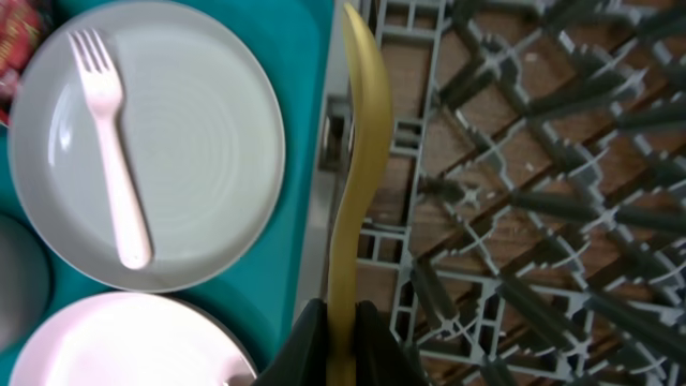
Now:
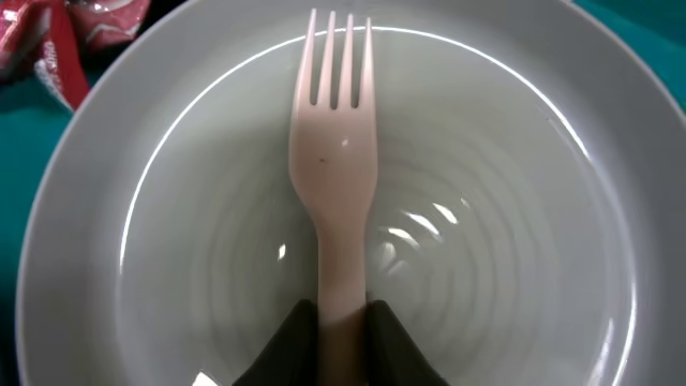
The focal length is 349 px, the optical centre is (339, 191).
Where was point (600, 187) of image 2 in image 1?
[238, 77]
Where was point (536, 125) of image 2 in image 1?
[201, 61]
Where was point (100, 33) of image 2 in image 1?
[6, 94]
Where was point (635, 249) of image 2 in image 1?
[261, 98]
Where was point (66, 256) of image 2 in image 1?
[34, 186]
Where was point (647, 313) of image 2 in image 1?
[274, 125]
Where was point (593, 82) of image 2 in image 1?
[210, 32]
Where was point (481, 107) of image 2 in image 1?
[176, 62]
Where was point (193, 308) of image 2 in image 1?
[94, 193]
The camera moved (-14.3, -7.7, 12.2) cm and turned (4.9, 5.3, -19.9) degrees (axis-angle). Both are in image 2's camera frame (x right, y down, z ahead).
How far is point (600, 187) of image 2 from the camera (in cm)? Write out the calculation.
In image 1: (238, 77)
Lens distortion: small
With the camera's turn undone = (238, 77) rotated by (-4.9, -5.3, 19.9) degrees = (246, 73)
Disparity in x = 246 − 600 = -354 px
Pixels from centre = 246 − 339 = -93 px
Depth = (focal length × move right − pixels from centre × move ahead) ÷ disparity = (349 × (-14.3) − (-93) × 12.2) ÷ (-354) = (-4990.7 − (-1134.6)) ÷ (-354) = -3856.1 ÷ (-354) = 10.9 cm
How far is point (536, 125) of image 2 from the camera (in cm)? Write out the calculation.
In image 1: (201, 61)
Lens distortion: small
With the camera's turn undone = (201, 61) rotated by (-4.9, -5.3, 19.9) degrees = (217, 45)
Disparity in x = 217 − 536 = -319 px
Pixels from centre = 217 − 339 = -122 px
Depth = (focal length × move right − pixels from centre × move ahead) ÷ disparity = (349 × (-14.3) − (-122) × 12.2) ÷ (-319) = (-4990.7 − (-1488.4)) ÷ (-319) = -3502.3 ÷ (-319) = 11.0 cm
